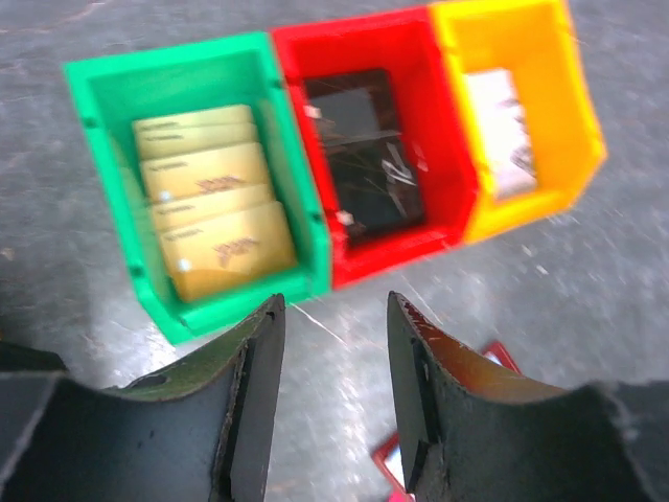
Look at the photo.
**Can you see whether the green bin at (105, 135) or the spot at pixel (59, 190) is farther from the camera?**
The spot at pixel (59, 190)

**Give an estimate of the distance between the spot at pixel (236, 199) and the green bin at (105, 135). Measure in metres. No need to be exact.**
0.10 metres

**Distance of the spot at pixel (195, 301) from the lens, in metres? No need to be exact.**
0.29 metres

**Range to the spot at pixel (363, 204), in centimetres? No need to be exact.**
34 centimetres

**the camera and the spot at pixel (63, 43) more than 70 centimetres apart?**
No

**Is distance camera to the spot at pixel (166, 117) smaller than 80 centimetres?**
Yes

